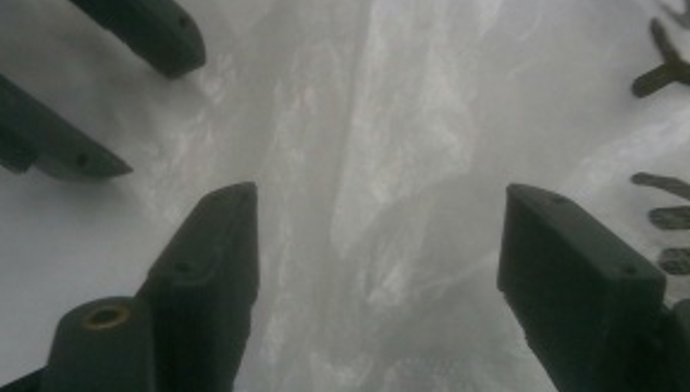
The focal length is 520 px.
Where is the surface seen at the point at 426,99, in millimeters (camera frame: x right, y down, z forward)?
(24, -29, 155)

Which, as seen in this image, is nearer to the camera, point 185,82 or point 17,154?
point 17,154

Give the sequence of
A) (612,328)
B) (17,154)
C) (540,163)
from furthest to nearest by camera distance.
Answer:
1. (540,163)
2. (17,154)
3. (612,328)

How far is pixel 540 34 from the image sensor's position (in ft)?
0.54

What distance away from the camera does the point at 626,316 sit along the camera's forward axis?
0.07 m

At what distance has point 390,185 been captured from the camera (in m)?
0.14

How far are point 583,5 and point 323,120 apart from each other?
0.10 meters

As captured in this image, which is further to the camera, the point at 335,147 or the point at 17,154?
the point at 335,147

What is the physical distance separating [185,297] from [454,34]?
0.13m

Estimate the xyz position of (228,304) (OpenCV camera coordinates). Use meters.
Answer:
(-0.017, 0.016, 0.077)

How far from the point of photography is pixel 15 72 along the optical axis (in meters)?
0.17

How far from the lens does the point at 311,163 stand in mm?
147

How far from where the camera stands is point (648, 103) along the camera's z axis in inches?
6.00

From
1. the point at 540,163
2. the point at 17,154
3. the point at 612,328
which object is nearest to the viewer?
the point at 612,328

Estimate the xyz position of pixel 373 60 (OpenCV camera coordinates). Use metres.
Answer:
(0.009, -0.042, 0.162)

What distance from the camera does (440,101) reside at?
15.4cm

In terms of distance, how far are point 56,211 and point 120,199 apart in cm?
1.9

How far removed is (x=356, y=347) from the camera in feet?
0.41

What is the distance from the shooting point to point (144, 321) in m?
0.07

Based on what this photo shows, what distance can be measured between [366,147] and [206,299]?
88 millimetres

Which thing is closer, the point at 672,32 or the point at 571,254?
the point at 571,254
